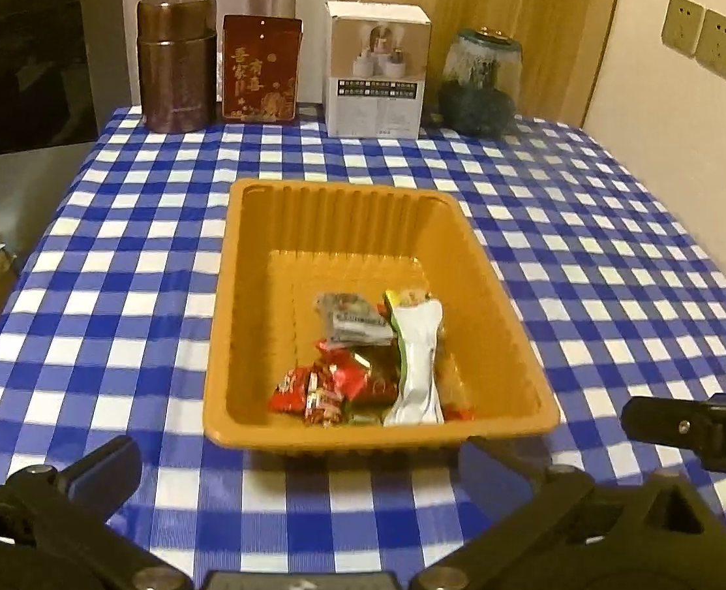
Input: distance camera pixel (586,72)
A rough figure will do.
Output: I'd say 80 centimeters.
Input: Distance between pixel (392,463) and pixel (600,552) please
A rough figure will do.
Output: About 26 centimeters, straight-line.
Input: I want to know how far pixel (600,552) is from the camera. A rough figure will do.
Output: That's 6 centimeters.
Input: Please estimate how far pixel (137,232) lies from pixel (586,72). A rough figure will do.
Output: Approximately 83 centimeters.
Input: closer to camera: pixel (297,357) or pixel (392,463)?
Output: Closer: pixel (392,463)
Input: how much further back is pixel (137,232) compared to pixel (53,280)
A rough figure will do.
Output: Looks like 7 centimeters.
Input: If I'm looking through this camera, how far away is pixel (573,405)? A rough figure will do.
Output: The depth is 37 centimeters.
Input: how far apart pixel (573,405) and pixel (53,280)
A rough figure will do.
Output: I'd say 47 centimeters.
